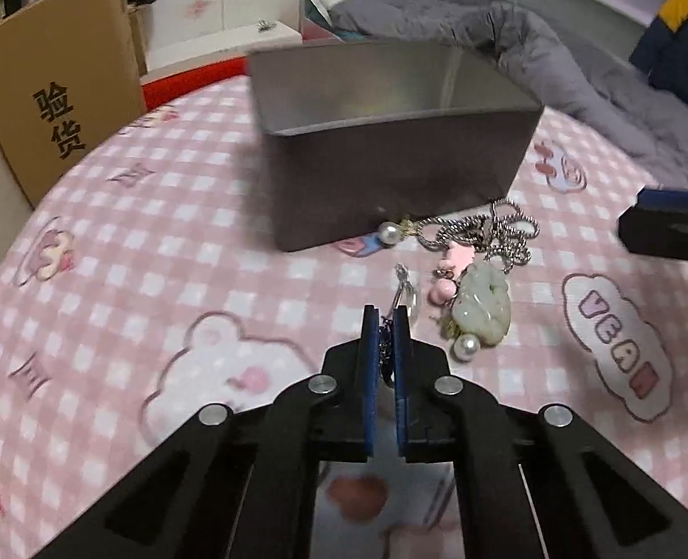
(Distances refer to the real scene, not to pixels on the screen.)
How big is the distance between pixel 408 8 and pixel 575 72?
0.79 meters

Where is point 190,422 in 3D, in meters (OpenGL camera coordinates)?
(-0.036, -0.034, -0.072)

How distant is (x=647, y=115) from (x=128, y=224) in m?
1.23

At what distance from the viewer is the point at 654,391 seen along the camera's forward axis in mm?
124

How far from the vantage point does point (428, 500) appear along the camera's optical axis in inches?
4.33

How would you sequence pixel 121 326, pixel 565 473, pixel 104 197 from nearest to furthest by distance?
pixel 565 473 → pixel 121 326 → pixel 104 197

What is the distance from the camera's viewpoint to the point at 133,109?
759 millimetres

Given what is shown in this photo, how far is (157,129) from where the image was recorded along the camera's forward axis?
22.7 centimetres

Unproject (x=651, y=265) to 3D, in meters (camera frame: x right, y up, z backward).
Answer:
(0.205, 0.001, -0.171)

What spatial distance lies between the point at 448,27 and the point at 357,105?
1.09 meters

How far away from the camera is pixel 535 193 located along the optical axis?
0.20 m

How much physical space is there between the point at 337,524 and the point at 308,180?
5.25 inches

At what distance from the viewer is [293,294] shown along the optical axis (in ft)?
0.52

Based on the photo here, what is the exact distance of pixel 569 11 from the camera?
1.14 meters

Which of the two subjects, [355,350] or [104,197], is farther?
[104,197]

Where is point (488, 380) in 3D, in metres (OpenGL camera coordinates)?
(0.059, -0.045, -0.137)

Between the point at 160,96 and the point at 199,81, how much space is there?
0.522 ft

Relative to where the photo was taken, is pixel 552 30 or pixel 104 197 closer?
pixel 104 197

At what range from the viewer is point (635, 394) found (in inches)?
4.94

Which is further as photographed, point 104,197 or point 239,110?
point 239,110

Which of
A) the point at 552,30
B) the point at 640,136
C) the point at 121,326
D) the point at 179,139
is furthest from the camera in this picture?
the point at 552,30

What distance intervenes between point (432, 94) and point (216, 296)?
7.72 inches

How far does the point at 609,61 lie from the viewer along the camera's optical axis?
0.81 metres
